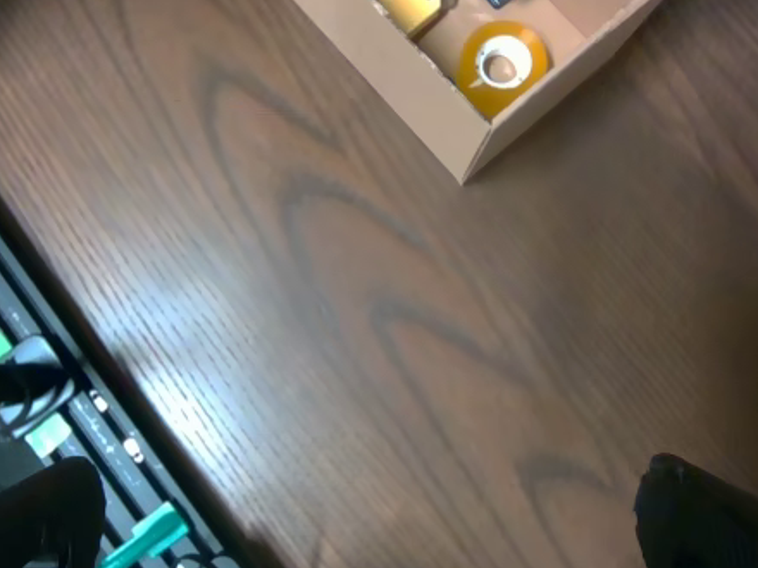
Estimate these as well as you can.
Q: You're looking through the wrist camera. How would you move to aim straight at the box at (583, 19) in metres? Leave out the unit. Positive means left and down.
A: (-0.145, -0.085)
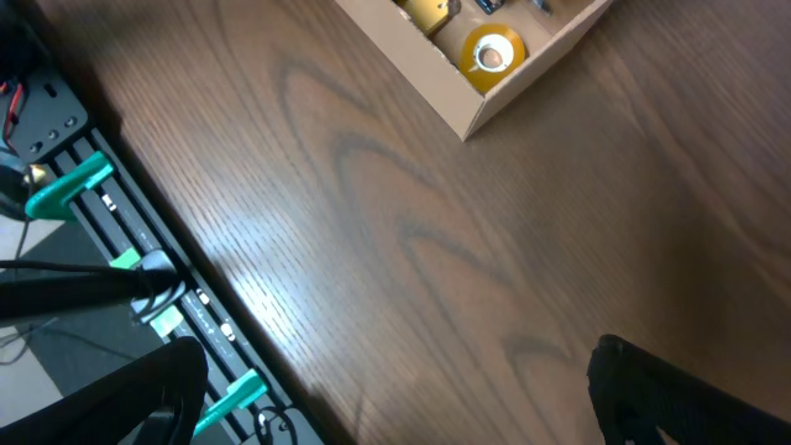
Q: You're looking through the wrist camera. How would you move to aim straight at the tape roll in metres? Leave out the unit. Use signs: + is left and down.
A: (-0.091, -0.059)
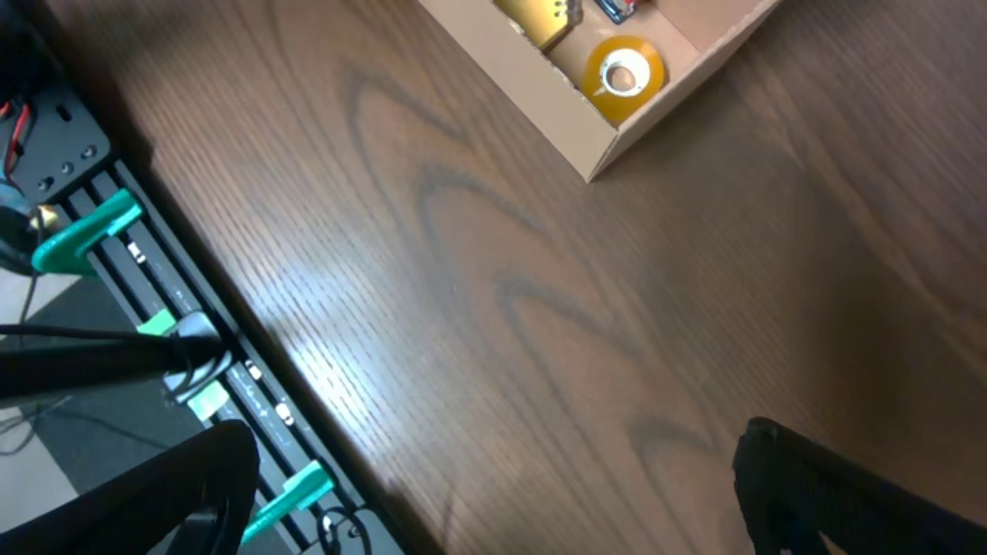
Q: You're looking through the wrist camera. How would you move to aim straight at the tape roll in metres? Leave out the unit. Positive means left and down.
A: (-0.096, -0.061)
